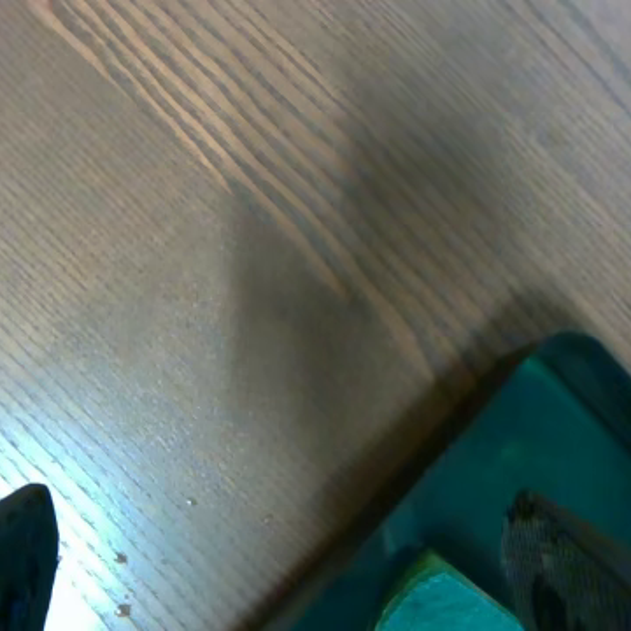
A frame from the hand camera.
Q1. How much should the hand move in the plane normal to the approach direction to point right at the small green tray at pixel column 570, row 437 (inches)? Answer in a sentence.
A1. It's 5.8 in right and 4.3 in down.

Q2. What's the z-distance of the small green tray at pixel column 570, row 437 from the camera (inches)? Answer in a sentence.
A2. The depth is 11.2 in.

